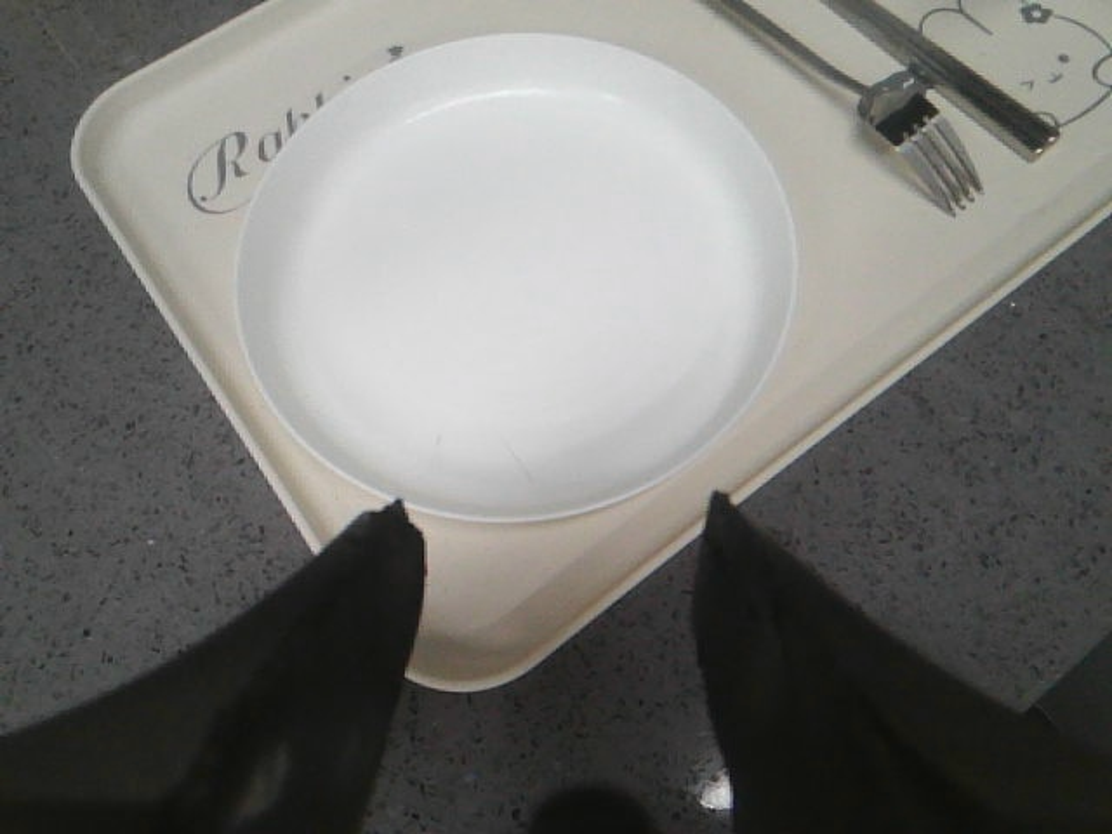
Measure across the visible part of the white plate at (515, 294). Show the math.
True span ≈ 18.3 cm
Opposite edges: (238, 278), (793, 278)
Span in pixels = 793 - 238 = 555 px
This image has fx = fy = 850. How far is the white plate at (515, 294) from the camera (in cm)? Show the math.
Distance = focal length * true span / span in pixels = 850 * 18.3 / 555 = 28.0 cm
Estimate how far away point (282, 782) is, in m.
0.08
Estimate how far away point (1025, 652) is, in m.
0.24
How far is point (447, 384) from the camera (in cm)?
28.3
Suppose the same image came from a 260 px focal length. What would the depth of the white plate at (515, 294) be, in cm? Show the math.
Distance = focal length * true span / span in pixels = 260 * 18.3 / 555 = 8.6 cm
